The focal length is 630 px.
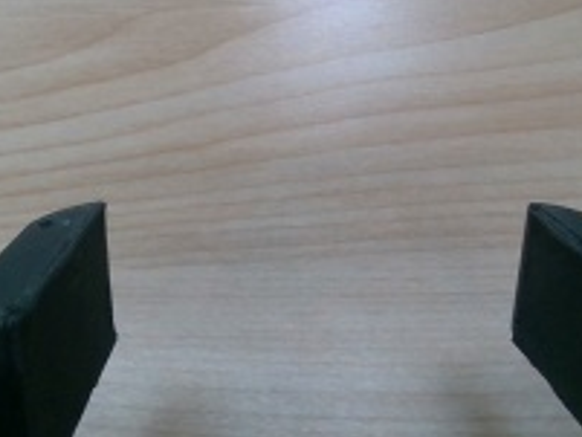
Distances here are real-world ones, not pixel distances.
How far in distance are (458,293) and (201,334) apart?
5.3 centimetres

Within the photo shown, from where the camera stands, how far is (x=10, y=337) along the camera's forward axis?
0.064 meters

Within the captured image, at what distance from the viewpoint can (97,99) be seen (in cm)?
16.4

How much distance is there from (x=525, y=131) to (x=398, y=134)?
0.030 metres

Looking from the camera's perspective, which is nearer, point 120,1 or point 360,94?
point 360,94

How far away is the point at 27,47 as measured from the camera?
17.6cm

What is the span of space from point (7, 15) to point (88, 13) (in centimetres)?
2.5

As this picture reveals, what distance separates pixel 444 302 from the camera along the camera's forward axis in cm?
12.9

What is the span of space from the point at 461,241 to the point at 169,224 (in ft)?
0.211

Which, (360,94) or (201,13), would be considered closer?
(360,94)

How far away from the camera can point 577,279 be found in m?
0.083

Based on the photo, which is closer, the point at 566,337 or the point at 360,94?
the point at 566,337

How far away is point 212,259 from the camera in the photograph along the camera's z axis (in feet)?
0.448

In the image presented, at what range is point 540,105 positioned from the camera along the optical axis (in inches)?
6.20

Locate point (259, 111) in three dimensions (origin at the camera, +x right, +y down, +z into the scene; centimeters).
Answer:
(-0.8, -2.7, 16.0)

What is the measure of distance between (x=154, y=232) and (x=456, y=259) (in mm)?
66

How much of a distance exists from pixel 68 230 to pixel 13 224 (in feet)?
0.221

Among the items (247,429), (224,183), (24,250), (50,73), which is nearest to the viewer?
(24,250)

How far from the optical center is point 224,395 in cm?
12.0

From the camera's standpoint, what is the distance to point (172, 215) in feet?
0.469

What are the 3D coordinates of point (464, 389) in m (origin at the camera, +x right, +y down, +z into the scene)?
(0.032, 0.032, 0.120)

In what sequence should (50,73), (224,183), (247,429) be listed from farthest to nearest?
(50,73) > (224,183) > (247,429)

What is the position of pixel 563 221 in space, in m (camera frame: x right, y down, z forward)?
(0.038, 0.000, 0.089)
